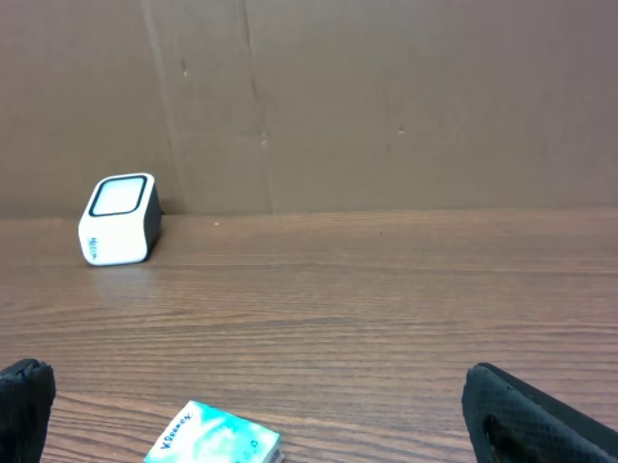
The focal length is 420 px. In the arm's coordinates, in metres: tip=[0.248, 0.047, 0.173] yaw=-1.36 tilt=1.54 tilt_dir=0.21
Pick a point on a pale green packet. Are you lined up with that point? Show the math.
Pale green packet: pixel (207, 436)
Where the gripper would land if lowered straight down: below the picture
Gap right in the picture ≈ -0.056 m
Gap up in the picture ≈ 0.110 m
Picture right, in the arm's axes = (cos(yaw), sin(yaw)) = (cos(-1.36), sin(-1.36)) = (0.209, -0.978)
Picture up, in the arm's axes = (-sin(yaw), cos(yaw)) = (0.978, 0.209)
Move = gap right × picture right + gap up × picture up = -0.056 × (0.209, -0.978) + 0.110 × (0.978, 0.209) = (0.096, 0.078) m
Goal = tip + move = (0.248, 0.047) + (0.096, 0.078) = (0.344, 0.125) m
Length of the move = √(0.096² + 0.078²) = 0.124 m
Lined up (within 0.02 m)? 0.124 ≥ 0.02, so no
